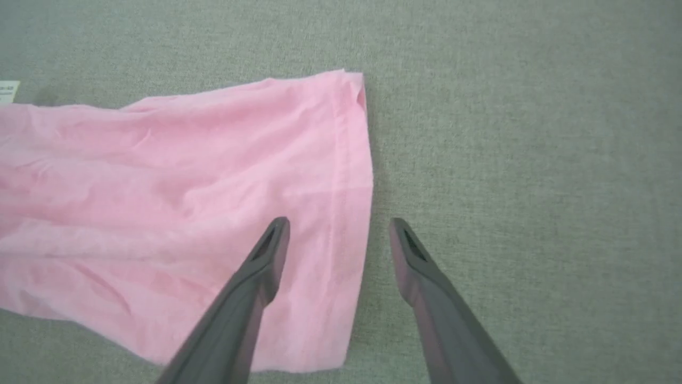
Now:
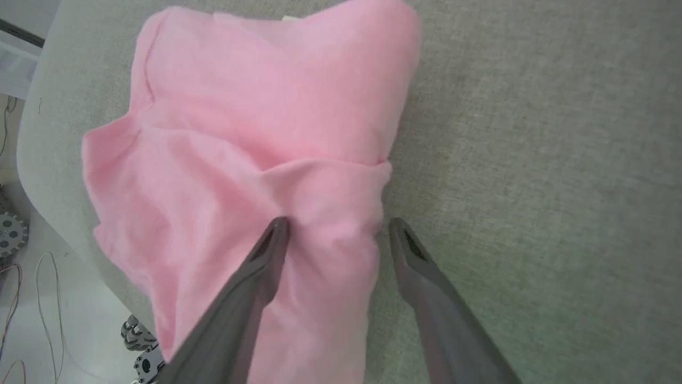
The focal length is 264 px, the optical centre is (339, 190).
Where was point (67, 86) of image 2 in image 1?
out of view
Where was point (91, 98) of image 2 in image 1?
out of view
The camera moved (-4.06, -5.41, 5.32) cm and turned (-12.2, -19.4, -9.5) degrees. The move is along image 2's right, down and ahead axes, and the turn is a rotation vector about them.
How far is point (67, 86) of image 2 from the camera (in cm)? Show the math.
Same point in image 1: out of view, so can't triangulate
Depth ≈ 27.1 cm
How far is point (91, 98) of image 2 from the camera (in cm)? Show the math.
Same point in image 1: out of view, so can't triangulate
Depth ≈ 23.8 cm
